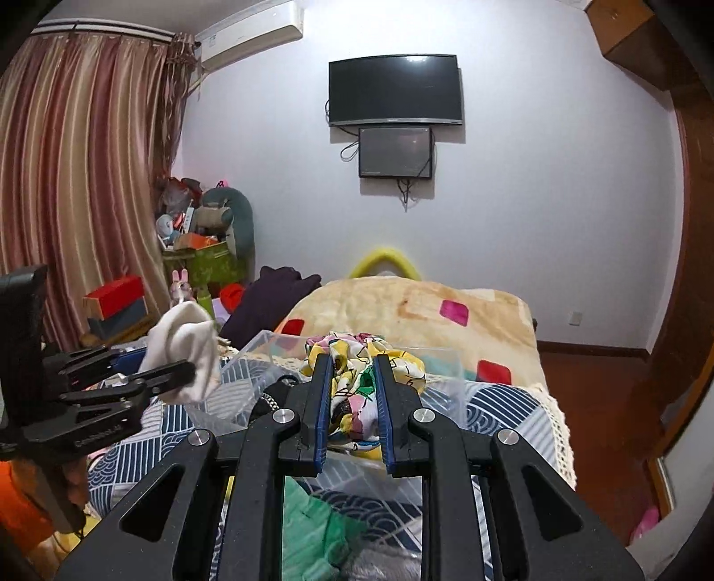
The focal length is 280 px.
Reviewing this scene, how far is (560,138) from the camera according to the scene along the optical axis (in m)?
0.991

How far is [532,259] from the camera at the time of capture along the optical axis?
1307mm

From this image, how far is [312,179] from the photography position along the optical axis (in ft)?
5.075

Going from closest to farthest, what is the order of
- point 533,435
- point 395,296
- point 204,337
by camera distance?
point 204,337 < point 533,435 < point 395,296

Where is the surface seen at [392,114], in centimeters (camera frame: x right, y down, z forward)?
(22.6, -95.2, 120.8)

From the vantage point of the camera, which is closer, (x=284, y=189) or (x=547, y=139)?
(x=547, y=139)

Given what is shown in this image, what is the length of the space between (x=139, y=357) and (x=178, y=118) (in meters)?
2.306

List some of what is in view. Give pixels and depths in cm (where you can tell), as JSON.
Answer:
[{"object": "beige quilt", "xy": [424, 313], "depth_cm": 72.2}, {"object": "clear plastic bin", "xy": [250, 362]}, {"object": "green knit cloth", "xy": [313, 528], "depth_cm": 14.6}, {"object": "colourful patterned cloth", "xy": [357, 358]}]

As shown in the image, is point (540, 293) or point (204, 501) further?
point (540, 293)

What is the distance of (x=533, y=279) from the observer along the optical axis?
4.406ft

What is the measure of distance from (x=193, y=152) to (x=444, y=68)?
6.074 feet

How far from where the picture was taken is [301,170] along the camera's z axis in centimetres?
154.3

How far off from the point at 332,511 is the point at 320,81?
184.8cm

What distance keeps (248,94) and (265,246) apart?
3.650ft

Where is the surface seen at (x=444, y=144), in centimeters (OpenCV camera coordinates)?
(50.7, -80.8, 124.7)

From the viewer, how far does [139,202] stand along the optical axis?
4.442ft

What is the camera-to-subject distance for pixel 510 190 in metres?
1.220

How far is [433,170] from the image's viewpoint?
132.2cm
